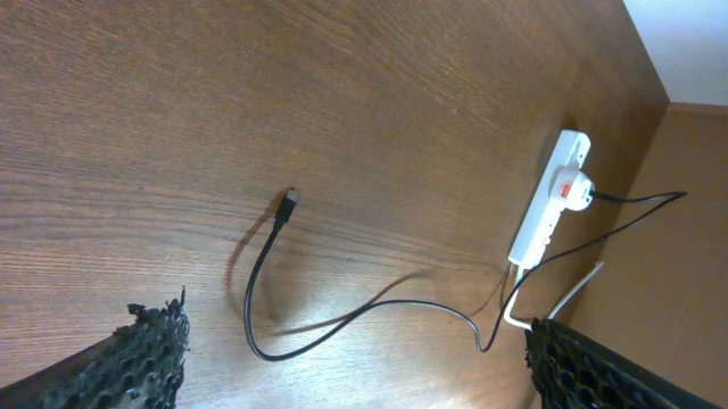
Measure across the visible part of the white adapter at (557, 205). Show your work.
Real span ≈ 20.1 cm
Edges: (531, 267), (587, 139)
Apparent span = √((587 − 531)² + (267 − 139)²) = 140 px
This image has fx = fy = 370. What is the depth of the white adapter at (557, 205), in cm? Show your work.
Distance = focal length × real span / apparent span = 370 × 20.1 / 140 = 53.1 cm
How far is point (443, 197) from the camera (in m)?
0.406
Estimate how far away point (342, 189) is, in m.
0.318
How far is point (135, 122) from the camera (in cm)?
21.2
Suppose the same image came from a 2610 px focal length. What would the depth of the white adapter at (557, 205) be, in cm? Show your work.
Distance = focal length × real span / apparent span = 2610 × 20.1 / 140 = 374.7 cm
